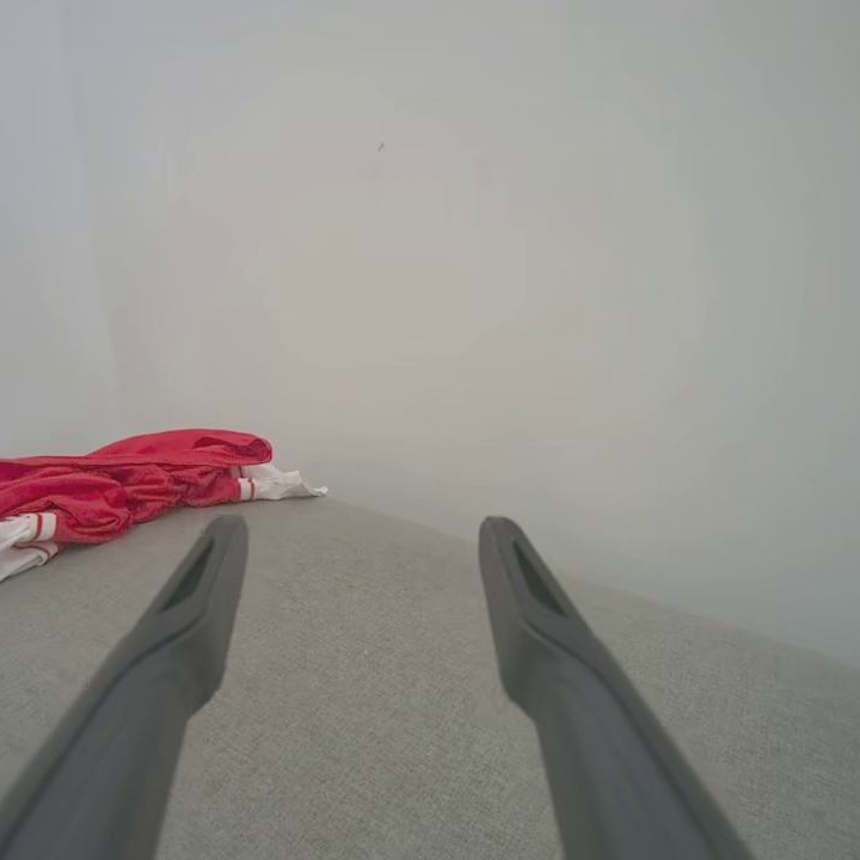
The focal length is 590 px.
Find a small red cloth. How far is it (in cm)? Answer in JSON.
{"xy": [157, 473], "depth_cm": 52.1}
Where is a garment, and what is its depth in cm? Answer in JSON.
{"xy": [7, 509], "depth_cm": 47.4}
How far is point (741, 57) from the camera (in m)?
0.42
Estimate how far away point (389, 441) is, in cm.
72.3
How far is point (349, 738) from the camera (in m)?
0.29
